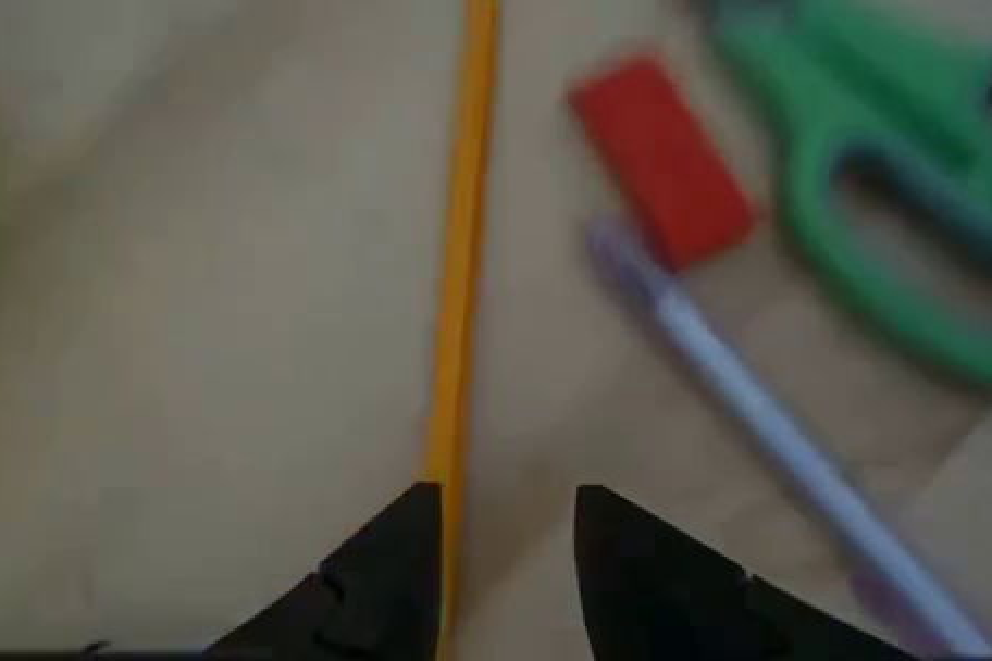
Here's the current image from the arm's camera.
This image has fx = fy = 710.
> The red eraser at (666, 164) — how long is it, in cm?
4.6 cm
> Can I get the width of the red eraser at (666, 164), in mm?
21 mm
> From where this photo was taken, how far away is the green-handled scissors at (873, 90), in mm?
146 mm
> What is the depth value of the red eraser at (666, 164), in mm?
149 mm
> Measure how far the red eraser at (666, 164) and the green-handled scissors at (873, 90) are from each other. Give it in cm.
4.5 cm
